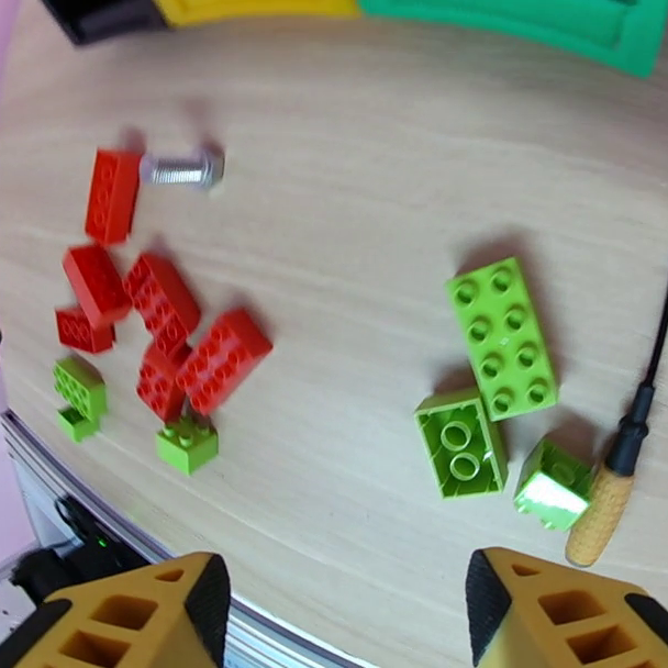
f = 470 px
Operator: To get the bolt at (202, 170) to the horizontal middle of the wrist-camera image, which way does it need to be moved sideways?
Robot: right
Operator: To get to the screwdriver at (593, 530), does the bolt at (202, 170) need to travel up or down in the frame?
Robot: down
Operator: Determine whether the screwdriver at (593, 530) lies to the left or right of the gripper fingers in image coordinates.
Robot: right
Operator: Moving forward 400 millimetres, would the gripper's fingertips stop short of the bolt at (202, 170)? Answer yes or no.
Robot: no
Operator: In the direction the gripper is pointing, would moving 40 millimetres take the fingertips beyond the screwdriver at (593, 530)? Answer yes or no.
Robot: no
